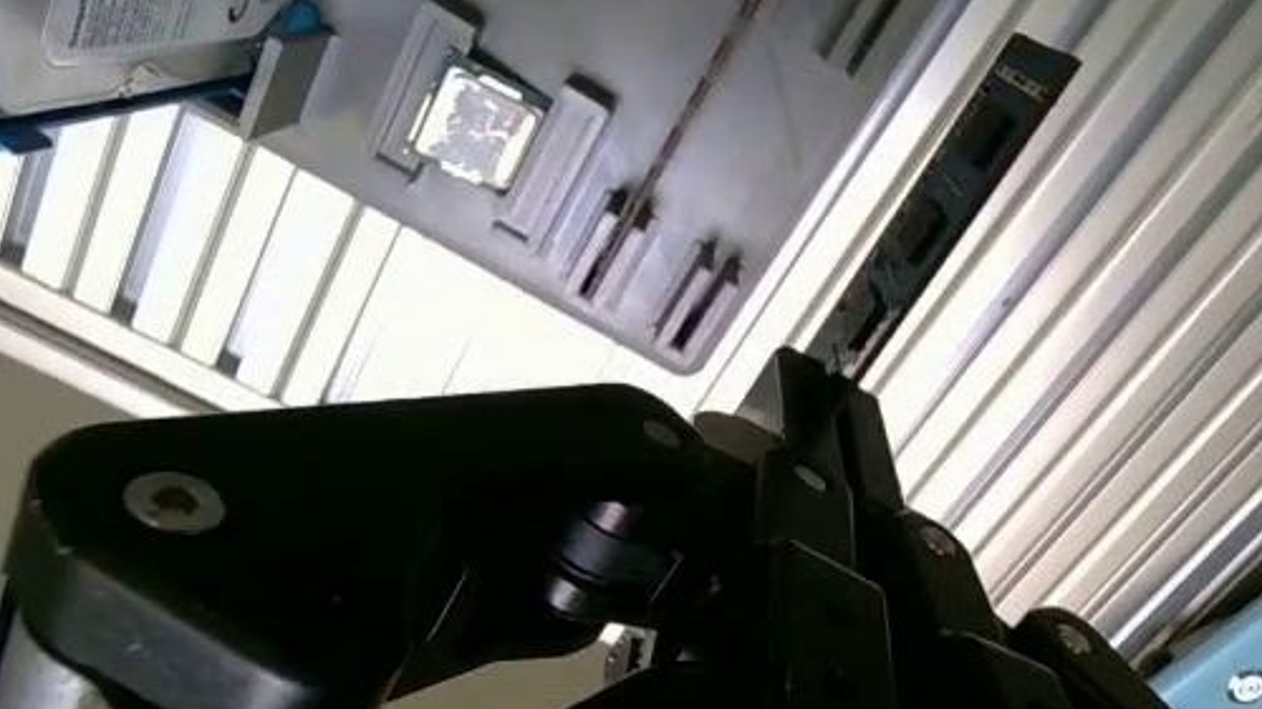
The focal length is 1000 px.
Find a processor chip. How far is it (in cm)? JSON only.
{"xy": [475, 129], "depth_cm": 32.2}
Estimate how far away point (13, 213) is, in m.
0.350
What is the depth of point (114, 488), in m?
0.071
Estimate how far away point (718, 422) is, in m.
0.130
